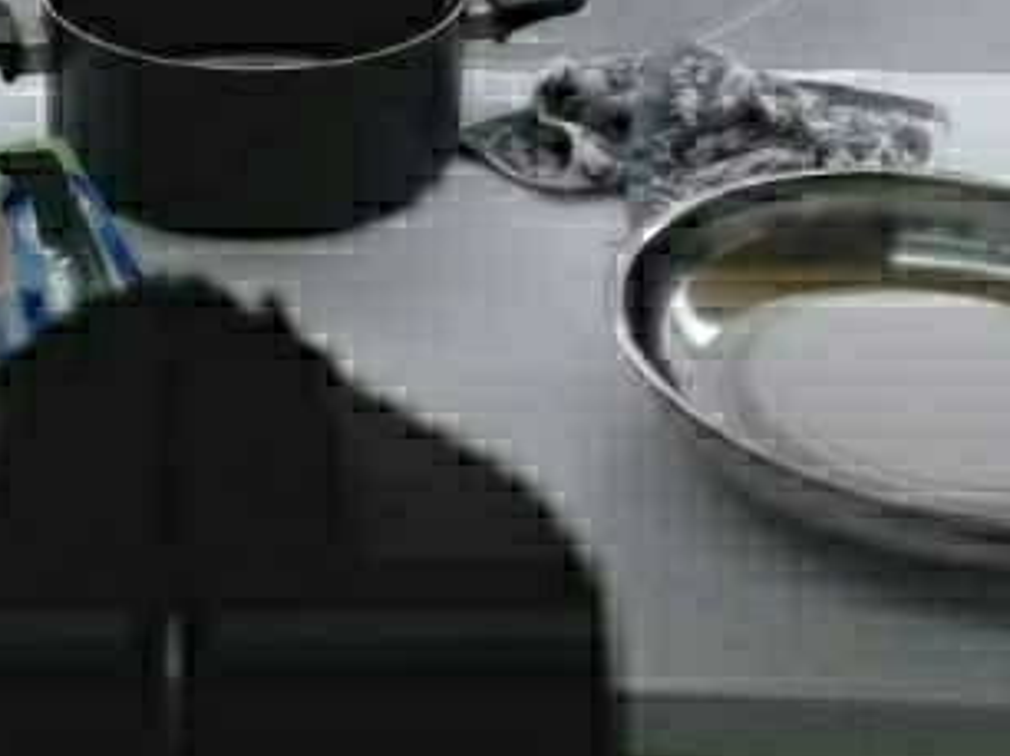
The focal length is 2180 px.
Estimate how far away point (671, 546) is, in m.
0.860
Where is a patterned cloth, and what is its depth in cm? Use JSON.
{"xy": [651, 127], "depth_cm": 112.0}
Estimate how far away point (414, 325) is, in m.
1.011
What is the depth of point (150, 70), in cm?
104.9
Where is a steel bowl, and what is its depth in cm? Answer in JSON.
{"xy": [955, 368], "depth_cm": 97.1}
